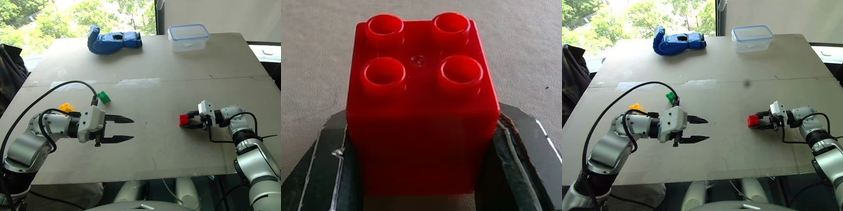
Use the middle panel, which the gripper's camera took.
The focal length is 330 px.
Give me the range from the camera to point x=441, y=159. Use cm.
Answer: 8
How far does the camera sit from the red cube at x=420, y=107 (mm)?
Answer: 68
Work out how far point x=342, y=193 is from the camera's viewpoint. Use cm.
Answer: 6
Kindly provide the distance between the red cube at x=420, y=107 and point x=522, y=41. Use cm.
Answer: 8
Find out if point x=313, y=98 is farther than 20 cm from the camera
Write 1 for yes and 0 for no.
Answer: 0
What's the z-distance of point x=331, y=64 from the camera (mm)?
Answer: 124
